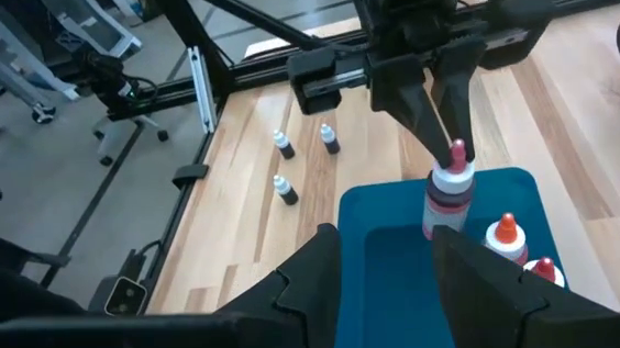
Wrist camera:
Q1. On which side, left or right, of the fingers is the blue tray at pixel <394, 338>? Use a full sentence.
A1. Relative to the end effector, the blue tray at pixel <394, 338> falls on the right.

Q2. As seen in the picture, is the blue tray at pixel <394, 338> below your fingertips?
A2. Yes.

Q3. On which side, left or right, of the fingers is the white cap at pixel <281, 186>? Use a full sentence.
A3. Relative to the end effector, the white cap at pixel <281, 186> falls on the left.

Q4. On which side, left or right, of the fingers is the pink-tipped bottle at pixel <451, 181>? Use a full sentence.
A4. Relative to the end effector, the pink-tipped bottle at pixel <451, 181> falls on the right.

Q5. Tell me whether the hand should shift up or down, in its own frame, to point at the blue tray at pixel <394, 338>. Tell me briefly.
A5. The gripper should go down.

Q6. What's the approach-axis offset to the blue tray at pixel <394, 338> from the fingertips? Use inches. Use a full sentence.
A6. Moving straight along its axis, the tool tip reaches the level of the blue tray at pixel <394, 338> after 6.4 in.

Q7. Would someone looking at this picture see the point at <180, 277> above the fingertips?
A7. No.

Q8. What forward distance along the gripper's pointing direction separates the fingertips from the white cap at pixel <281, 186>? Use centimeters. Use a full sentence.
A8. The forward offset of the white cap at pixel <281, 186> from the gripper's fingertips along the approach axis is 31.9 cm.

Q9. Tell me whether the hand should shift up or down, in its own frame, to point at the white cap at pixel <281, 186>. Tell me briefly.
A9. Move the gripper down.

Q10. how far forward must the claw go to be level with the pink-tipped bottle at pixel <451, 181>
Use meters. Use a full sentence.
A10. In the pointing direction, the distance still to close between the jaws and the pink-tipped bottle at pixel <451, 181> is 0.123 m.

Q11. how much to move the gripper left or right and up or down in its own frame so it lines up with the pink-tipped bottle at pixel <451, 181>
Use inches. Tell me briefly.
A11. It's 2.1 in right and 1.2 in down.

